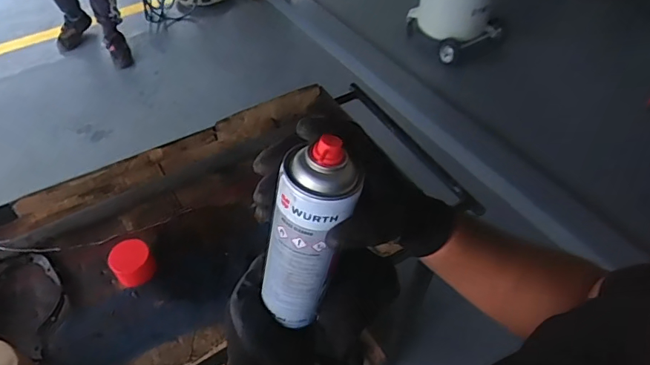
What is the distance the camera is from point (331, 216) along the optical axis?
350 mm

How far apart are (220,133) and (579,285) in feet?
2.475

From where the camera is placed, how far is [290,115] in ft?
3.523

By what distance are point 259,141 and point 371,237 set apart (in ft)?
2.174

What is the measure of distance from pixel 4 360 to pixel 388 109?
2.167 meters

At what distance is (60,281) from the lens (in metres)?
0.788

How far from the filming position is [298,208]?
1.142 ft

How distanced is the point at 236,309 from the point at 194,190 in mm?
509

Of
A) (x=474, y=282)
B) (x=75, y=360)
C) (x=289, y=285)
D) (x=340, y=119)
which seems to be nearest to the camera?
(x=289, y=285)

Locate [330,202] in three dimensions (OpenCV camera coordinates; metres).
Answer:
(0.004, 0.015, 0.342)

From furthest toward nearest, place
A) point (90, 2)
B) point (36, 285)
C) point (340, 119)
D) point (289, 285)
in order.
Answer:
point (90, 2)
point (340, 119)
point (36, 285)
point (289, 285)

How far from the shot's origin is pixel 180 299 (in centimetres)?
77.1

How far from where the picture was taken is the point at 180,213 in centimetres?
88.0

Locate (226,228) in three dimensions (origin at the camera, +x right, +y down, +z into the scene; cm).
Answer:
(-18.4, 8.5, 87.6)

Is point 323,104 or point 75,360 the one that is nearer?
point 75,360

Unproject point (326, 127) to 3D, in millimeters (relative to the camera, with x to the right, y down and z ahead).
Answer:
(4, -124, 1051)

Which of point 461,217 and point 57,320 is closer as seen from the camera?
point 461,217

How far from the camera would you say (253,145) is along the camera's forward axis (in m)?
0.986

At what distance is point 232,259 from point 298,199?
1.716 feet

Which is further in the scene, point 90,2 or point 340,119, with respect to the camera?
point 90,2

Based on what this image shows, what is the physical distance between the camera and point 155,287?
0.786m

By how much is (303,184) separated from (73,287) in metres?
0.619

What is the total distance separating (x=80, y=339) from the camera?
2.382ft
